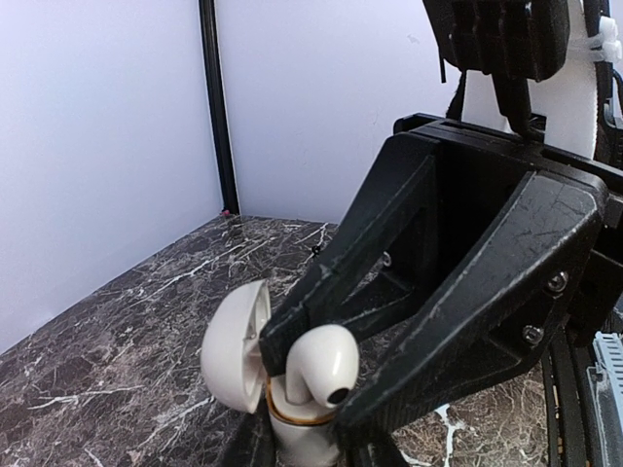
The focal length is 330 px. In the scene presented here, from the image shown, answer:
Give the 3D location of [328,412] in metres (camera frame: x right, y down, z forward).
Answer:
(0.006, 0.041, 0.071)

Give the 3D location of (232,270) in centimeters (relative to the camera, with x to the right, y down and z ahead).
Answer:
(-12.5, 6.3, 57.6)

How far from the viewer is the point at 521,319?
0.08 m

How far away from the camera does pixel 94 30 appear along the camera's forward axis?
478 mm

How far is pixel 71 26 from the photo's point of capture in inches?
16.95

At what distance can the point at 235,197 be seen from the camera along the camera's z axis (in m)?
0.92

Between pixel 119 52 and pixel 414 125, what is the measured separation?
0.68 m

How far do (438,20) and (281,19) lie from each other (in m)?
0.75

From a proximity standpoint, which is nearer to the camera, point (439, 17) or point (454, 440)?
point (439, 17)

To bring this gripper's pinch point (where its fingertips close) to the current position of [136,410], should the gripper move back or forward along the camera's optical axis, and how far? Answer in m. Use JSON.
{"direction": "forward", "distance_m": 0.205}

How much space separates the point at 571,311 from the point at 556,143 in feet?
0.18

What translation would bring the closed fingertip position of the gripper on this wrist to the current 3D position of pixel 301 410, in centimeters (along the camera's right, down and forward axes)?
(-0.3, -1.3, -2.2)

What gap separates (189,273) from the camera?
1.891 ft

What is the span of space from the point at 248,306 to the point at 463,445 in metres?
0.27

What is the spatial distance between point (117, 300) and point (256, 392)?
0.54 m

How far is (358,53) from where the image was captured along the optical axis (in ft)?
2.06

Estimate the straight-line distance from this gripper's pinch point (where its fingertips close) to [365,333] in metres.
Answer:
0.03

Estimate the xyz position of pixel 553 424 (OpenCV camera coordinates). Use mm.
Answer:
(240, 182, 222)

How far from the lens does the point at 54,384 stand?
0.32 meters

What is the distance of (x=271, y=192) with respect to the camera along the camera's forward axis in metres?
0.87

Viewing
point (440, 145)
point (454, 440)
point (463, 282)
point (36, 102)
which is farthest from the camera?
point (36, 102)

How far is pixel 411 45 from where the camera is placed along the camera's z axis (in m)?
0.57

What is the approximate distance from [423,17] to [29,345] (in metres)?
0.92

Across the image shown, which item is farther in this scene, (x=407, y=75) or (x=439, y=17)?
(x=407, y=75)

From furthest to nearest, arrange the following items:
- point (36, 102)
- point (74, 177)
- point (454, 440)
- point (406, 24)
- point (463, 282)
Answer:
point (406, 24)
point (74, 177)
point (36, 102)
point (454, 440)
point (463, 282)

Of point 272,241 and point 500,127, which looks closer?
point 500,127

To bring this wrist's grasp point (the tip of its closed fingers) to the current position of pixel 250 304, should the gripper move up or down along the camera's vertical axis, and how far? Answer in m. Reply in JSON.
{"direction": "up", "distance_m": 0.035}
